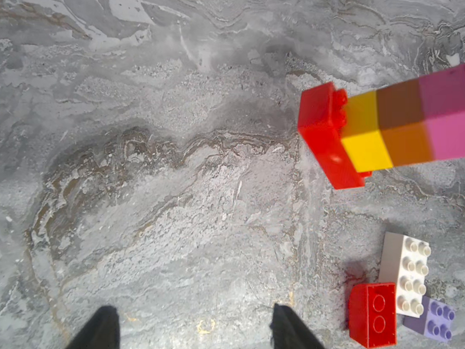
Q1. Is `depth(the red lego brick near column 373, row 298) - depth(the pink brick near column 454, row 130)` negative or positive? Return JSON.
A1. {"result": "positive"}

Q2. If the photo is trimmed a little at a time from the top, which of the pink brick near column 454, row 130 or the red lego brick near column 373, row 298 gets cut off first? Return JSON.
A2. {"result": "the pink brick"}

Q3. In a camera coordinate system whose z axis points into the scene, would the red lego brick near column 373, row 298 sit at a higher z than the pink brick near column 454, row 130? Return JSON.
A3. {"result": "yes"}

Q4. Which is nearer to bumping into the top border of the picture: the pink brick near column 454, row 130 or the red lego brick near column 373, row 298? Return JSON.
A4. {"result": "the pink brick"}

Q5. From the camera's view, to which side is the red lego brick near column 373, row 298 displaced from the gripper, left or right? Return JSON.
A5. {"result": "right"}

